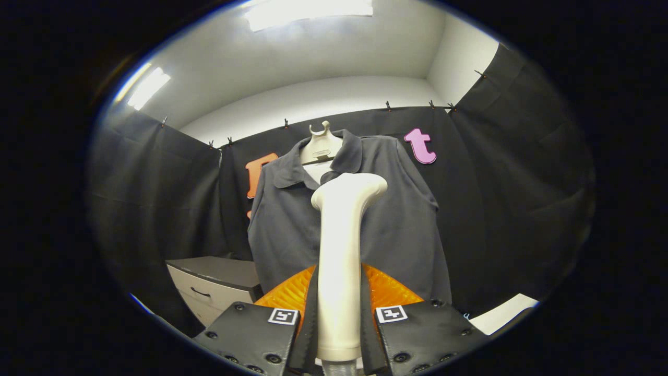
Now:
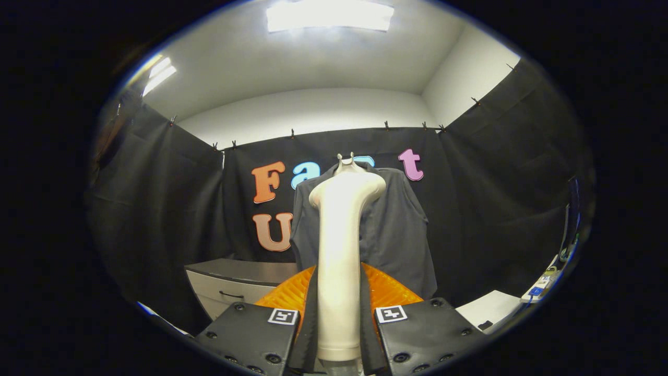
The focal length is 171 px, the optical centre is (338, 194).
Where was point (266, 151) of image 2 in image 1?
[259, 143]
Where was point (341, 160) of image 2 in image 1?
[313, 132]
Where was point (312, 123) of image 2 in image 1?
[314, 114]
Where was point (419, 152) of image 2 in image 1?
[429, 132]
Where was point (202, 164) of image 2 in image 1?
[197, 162]
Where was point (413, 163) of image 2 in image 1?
[422, 143]
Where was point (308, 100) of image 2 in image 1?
[308, 91]
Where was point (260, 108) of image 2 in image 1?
[260, 105]
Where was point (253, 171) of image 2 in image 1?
[247, 165]
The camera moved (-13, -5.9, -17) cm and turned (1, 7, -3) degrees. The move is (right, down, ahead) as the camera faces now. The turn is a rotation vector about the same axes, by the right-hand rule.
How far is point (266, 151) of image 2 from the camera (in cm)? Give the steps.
Same point in image 1: (259, 143)
Lens distortion: too large to triangulate
Estimated depth ≈ 130.0 cm
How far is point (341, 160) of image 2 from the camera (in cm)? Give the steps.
Same point in image 1: (313, 132)
Lens distortion: too large to triangulate
Estimated depth ≈ 63.5 cm
